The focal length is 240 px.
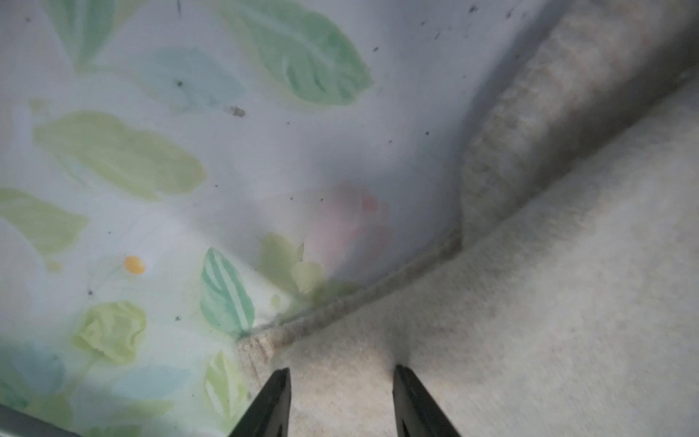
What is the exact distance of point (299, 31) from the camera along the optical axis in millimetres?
84

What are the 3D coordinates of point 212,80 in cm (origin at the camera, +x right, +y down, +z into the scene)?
(-4.6, -5.0, 8.7)

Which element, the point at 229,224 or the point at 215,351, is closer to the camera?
the point at 229,224

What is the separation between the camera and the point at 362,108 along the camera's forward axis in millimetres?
94

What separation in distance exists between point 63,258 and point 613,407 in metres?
0.267

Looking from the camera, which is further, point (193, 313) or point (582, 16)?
point (193, 313)

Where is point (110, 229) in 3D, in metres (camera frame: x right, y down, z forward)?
(-0.096, -0.001, 0.101)

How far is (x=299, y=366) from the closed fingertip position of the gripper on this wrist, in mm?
29

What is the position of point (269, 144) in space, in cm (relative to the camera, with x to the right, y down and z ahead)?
(-2.8, -3.2, 9.6)

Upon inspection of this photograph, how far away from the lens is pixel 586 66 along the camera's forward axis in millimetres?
84

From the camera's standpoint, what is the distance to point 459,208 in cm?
11.1

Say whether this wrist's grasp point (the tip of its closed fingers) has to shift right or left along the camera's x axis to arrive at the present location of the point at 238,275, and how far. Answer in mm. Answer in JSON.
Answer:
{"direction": "left", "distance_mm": 48}

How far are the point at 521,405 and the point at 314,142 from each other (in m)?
0.152

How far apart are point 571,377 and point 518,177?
0.095 meters

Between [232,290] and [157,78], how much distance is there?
0.271 feet

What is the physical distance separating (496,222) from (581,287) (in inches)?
1.53

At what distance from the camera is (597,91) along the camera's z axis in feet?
0.285

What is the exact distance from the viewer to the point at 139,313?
11.5 cm

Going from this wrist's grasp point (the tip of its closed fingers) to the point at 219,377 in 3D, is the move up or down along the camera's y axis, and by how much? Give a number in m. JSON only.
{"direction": "down", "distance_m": 0.023}

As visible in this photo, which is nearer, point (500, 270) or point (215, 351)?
point (500, 270)

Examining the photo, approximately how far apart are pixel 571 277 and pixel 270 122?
0.126 metres

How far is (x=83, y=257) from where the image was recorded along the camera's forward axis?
104 mm

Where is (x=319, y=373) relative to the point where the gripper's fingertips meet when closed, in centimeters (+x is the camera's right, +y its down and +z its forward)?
(-1.1, 1.0, 1.6)

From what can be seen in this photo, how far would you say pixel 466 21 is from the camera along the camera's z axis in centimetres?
8.7

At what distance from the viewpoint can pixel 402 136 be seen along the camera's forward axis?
0.323 feet
